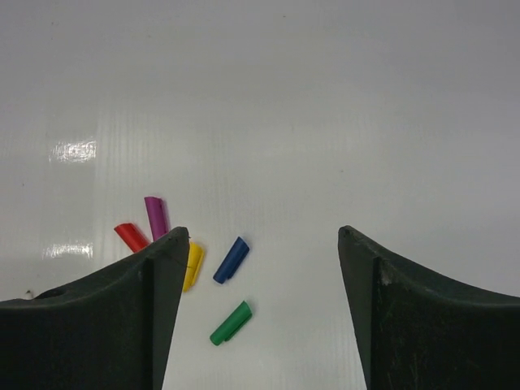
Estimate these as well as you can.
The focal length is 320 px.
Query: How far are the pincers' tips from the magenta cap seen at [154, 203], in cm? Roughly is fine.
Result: 16 cm
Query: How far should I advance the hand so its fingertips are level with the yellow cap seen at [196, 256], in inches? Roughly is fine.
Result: 2 in
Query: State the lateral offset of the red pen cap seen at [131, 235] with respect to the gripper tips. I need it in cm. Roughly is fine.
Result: 11 cm left
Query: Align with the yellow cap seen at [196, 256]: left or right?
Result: left
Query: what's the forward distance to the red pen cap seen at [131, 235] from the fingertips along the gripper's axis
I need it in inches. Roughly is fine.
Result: 3 in
